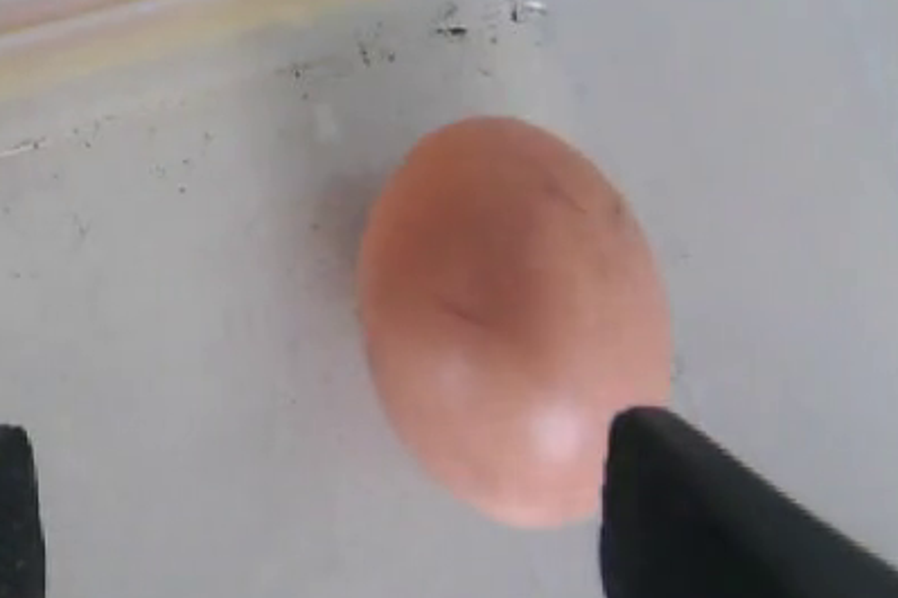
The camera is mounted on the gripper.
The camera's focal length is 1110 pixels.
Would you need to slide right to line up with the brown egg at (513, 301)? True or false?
true
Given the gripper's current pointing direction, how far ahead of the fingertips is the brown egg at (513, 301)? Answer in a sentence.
Counting only the direction the gripper points, the brown egg at (513, 301) is ahead of the jaw tips by 3.0 centimeters.
